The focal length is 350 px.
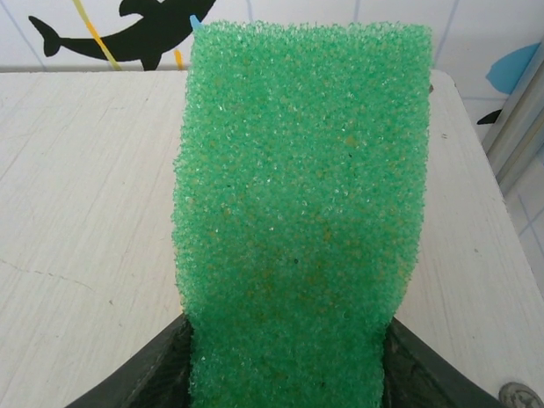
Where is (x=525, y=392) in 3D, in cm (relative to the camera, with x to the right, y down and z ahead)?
(7.6, 5.7, 10.1)

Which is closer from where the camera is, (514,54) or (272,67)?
(272,67)

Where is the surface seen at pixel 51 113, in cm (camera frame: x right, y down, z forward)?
(-12.8, -5.2, 20.0)

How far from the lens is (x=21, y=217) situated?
154mm

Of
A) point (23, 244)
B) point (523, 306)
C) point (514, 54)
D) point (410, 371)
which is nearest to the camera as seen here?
point (410, 371)

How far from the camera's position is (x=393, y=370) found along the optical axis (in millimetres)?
79

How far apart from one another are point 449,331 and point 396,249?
5.3cm

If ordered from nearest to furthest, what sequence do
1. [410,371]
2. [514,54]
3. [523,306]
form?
1. [410,371]
2. [523,306]
3. [514,54]

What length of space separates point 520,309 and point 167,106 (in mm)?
191

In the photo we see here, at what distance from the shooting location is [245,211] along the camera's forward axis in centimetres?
8.3

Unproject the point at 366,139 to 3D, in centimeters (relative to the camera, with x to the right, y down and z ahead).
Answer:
(2.2, -1.5, 8.1)

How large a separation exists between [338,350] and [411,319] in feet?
0.148

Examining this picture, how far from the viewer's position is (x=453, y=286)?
0.401 ft

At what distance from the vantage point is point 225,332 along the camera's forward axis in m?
0.086

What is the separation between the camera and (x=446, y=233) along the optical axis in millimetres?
135

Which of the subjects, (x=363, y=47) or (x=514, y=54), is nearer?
(x=363, y=47)

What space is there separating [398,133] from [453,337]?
7.5 cm

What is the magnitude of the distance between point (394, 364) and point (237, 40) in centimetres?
8.5

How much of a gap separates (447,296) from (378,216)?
0.201 feet

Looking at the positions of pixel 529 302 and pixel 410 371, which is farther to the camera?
pixel 529 302

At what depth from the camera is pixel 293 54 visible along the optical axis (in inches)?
3.27

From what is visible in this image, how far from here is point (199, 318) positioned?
0.087 metres

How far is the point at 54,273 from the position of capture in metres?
0.136
